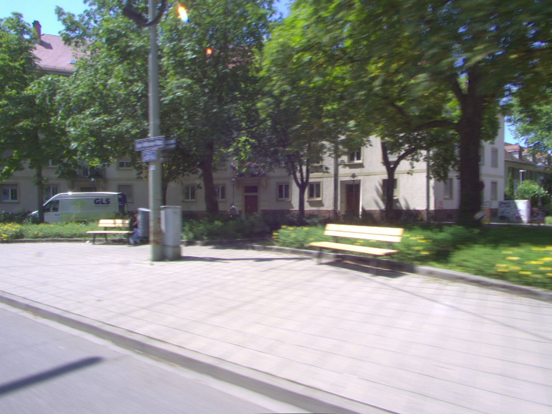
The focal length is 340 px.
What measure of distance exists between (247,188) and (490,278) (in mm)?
29237

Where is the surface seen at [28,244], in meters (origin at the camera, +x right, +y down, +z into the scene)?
(-9.18, 1.33, 13.11)

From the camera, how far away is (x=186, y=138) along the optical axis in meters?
18.5

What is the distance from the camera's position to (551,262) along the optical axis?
4559 millimetres

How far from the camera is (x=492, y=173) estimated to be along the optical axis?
101ft

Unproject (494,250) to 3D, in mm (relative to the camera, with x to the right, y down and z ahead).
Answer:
(3952, 751, 5905)

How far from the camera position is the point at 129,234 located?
11.9m

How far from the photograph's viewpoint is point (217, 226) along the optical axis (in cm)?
1219

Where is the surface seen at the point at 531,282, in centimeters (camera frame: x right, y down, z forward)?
(368, 104, 465)

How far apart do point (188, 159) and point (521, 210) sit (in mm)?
24196

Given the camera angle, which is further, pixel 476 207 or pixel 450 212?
pixel 450 212

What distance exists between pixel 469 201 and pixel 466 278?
5594mm

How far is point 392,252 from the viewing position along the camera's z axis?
6302mm

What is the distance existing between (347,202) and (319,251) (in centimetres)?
2221

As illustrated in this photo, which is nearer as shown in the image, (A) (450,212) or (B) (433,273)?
(B) (433,273)

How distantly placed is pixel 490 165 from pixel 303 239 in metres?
29.0

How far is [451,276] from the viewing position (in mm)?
5632

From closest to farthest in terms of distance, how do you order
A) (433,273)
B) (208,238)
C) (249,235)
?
1. (433,273)
2. (208,238)
3. (249,235)

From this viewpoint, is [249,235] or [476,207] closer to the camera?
[476,207]

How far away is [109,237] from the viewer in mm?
13161

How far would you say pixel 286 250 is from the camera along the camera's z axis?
9196 millimetres

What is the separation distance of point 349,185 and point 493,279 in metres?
25.1

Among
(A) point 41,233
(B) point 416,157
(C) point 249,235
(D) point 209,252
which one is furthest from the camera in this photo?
(B) point 416,157
